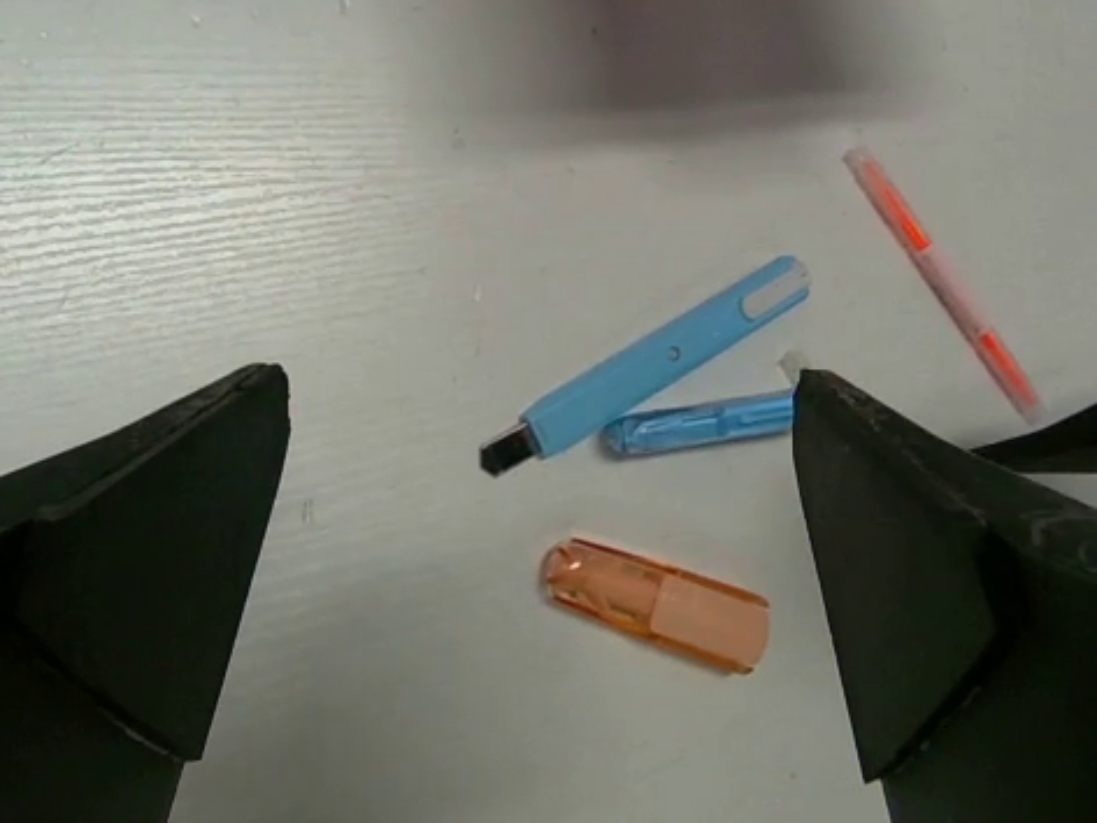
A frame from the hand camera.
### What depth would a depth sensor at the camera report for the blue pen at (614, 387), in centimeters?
30.4

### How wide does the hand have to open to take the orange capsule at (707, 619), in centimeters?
2.4

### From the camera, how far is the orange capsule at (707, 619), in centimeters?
30.1

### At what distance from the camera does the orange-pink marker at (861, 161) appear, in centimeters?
38.1

